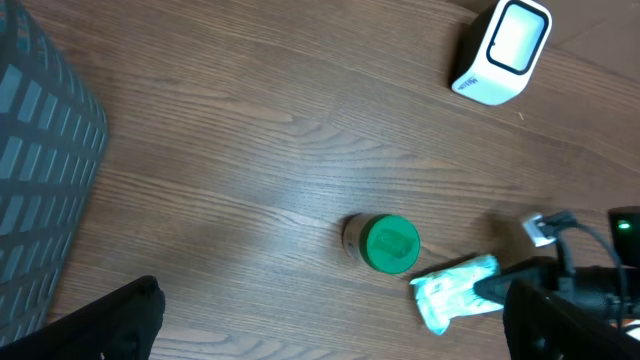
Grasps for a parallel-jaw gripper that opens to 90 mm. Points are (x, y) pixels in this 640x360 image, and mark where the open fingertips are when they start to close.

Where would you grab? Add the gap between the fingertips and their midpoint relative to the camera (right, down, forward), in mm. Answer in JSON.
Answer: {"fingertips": [[374, 278], [390, 207]], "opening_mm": 85, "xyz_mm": [71, 72, 382]}

